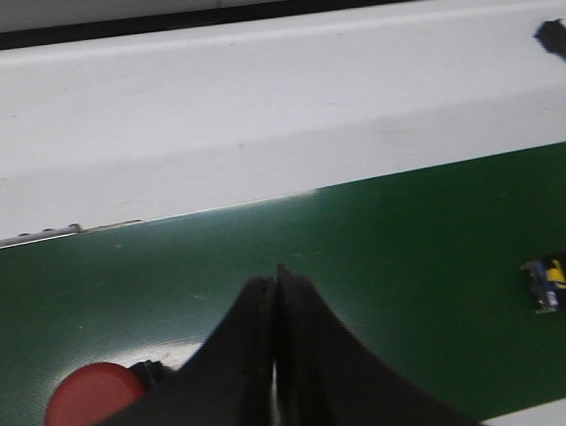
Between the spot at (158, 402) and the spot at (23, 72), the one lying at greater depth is the spot at (23, 72).
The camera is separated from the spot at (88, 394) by 19.2 cm.
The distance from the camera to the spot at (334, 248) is 28.5 cm.
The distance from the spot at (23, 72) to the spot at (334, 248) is 29.1 cm.
